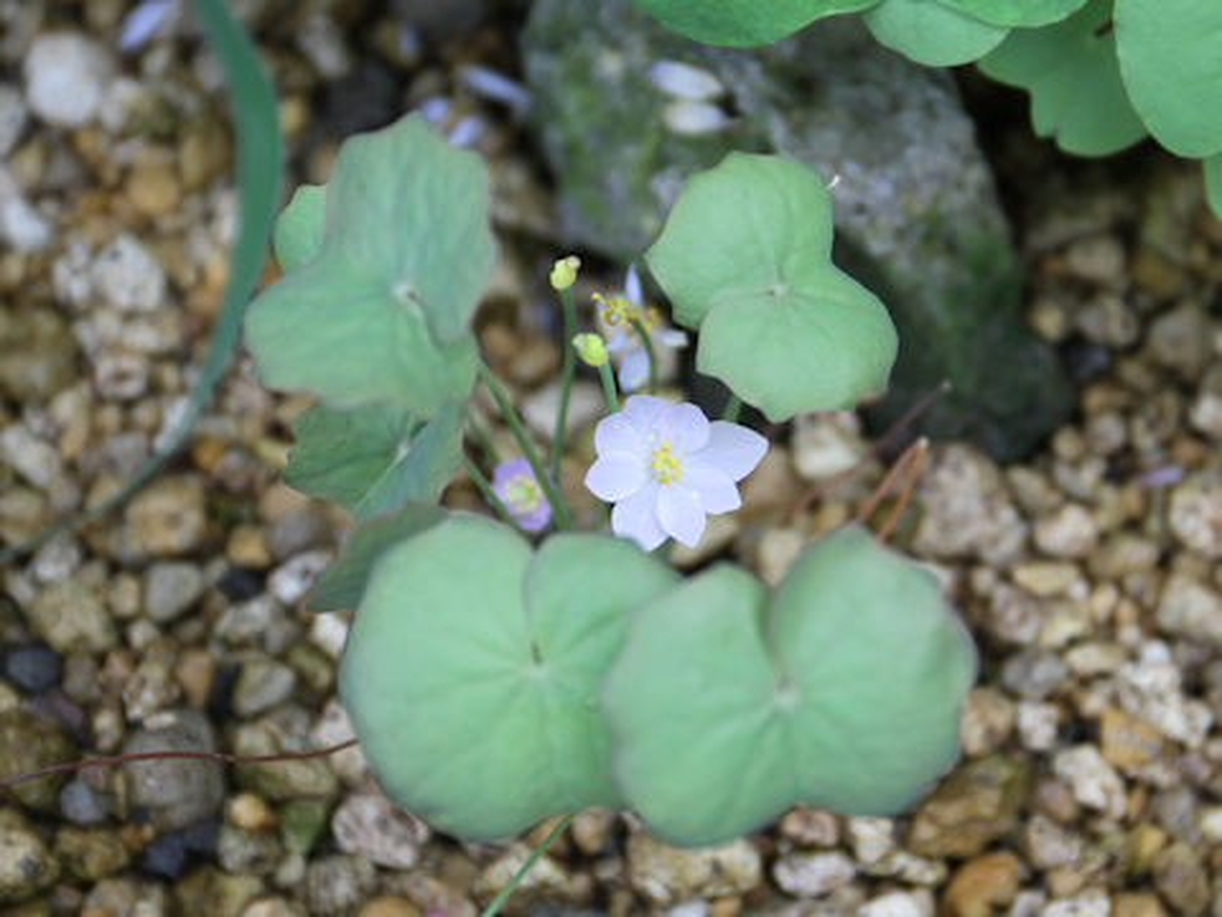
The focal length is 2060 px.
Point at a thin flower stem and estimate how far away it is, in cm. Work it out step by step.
Pixel: (566, 380)
Endpoints: (558, 480), (571, 291)
Span in pixels = sqrt((571 - 558)^2 + (480 - 291)^2) = 189 px
True span: about 3.0 cm
Distance = focal length * true span / span in pixels = 2060 * 3.0 / 189 = 32.7 cm
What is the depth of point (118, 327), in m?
0.410
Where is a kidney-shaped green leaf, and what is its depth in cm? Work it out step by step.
Pixel: (787, 694)
Endpoints: (614, 747), (966, 635)
Span in pixels = sqrt((966 - 614)^2 + (747 - 635)^2) = 369 px
True span: about 4.9 cm
Distance = focal length * true span / span in pixels = 2060 * 4.9 / 369 = 27.4 cm
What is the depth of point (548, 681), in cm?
28.3
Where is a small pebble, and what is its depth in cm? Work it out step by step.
Pixel: (378, 831)
Endpoints: (334, 813), (418, 849)
Span in pixels = sqrt((418 - 334)^2 + (849 - 813)^2) = 91 px
True span: about 1.6 cm
Distance = focal length * true span / span in pixels = 2060 * 1.6 / 91 = 36.2 cm
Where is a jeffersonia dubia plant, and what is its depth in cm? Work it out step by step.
Pixel: (568, 607)
Endpoints: (314, 189), (849, 811)
Span in pixels = sqrt((849 - 314)^2 + (811 - 189)^2) = 820 px
True span: about 11.2 cm
Distance = focal length * true span / span in pixels = 2060 * 11.2 / 820 = 28.1 cm
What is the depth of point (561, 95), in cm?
39.9
